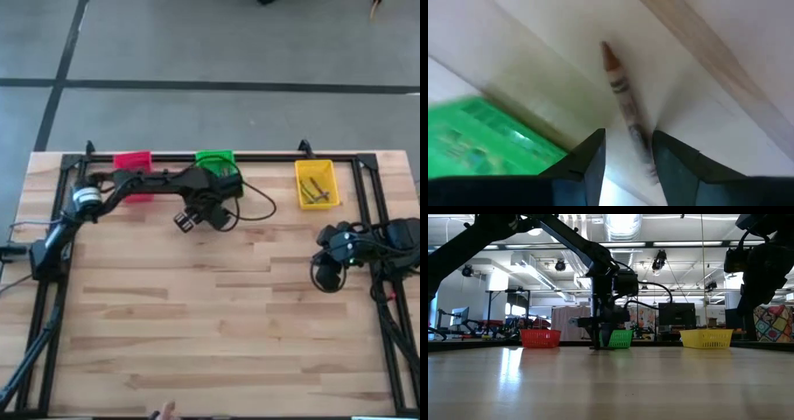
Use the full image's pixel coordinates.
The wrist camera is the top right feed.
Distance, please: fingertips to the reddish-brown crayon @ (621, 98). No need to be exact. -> approx. 0.03 metres
